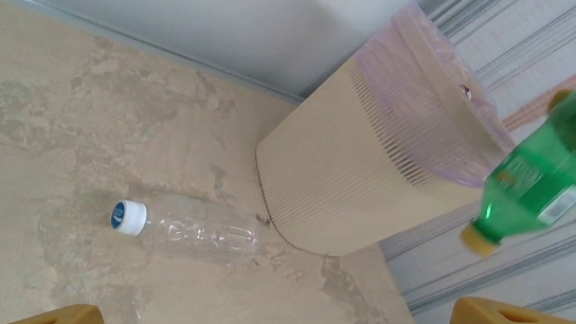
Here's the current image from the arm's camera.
true width of the beige bin = 23.2 cm.
true width of the white cap = 3.2 cm.
proximity winner the green bottle vs the beige bin = The green bottle.
length estimate for the beige bin = 37.3 cm.
